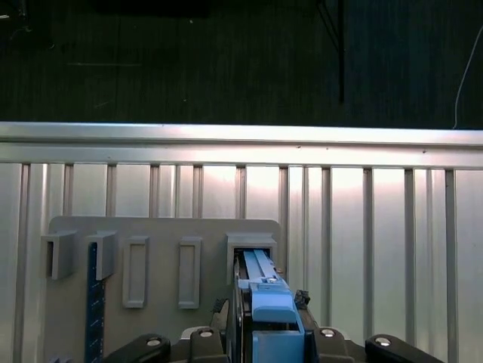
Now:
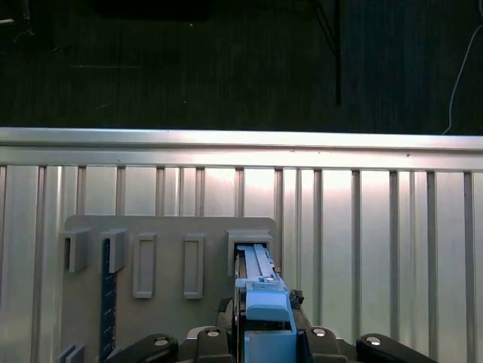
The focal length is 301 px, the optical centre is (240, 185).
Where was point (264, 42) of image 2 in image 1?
[266, 39]
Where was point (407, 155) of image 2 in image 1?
[424, 151]
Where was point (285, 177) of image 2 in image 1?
[291, 175]
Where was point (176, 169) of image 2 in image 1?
[172, 167]
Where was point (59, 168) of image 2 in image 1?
[44, 165]
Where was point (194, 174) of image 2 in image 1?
[191, 172]
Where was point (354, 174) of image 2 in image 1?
[365, 172]
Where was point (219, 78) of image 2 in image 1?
[219, 76]
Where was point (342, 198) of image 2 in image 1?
[353, 198]
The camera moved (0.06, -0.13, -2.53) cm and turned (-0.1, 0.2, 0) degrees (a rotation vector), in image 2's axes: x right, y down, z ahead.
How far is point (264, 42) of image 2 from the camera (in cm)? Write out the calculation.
Match in image 1: (266, 39)
Lens distortion: small
Corrected for the turn = (266, 39) rotated by (0.1, -0.2, 0) degrees = (265, 38)
Disparity in y = 38 − 42 = -4 px, too small to triangulate
Depth by eye ≈ 113.8 cm
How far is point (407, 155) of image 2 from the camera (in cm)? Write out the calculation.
Match in image 1: (424, 151)
Lens distortion: small
Corrected for the turn = (424, 151) rotated by (0.1, -0.2, 0) degrees = (423, 151)
Disparity in x = 423 − 407 = 16 px
Pixels from centre = 423 − 240 = 183 px
Depth = (focal length × move right − pixels from centre × move ahead) / disparity = (301 × 0.06 − 183 × (-2.53)) / 16 = (18.06 − (-462.99)) / 16 = 481.05 / 16 = 30.1 cm
